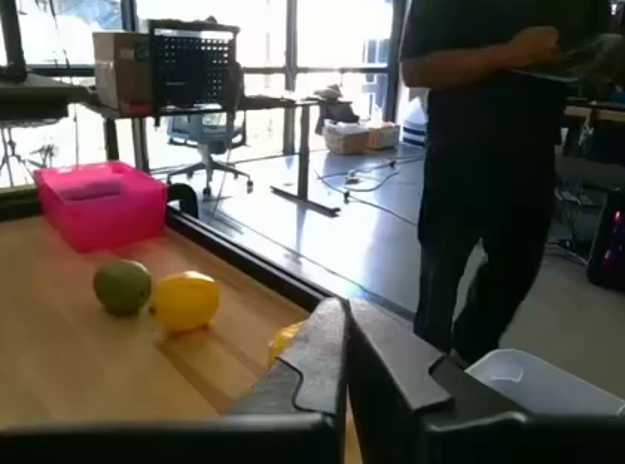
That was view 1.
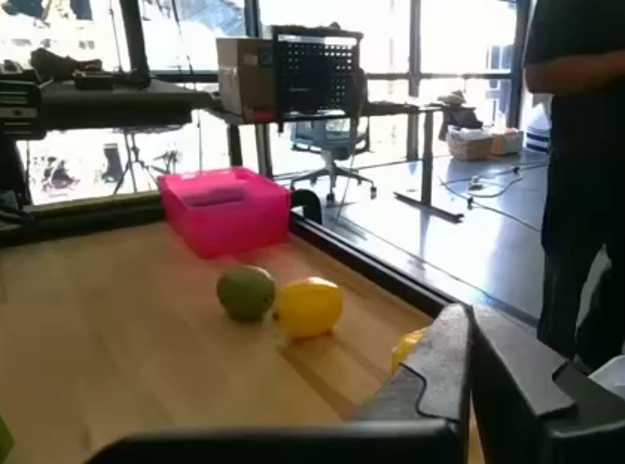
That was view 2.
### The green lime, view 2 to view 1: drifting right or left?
Left.

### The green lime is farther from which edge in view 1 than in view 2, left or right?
Right.

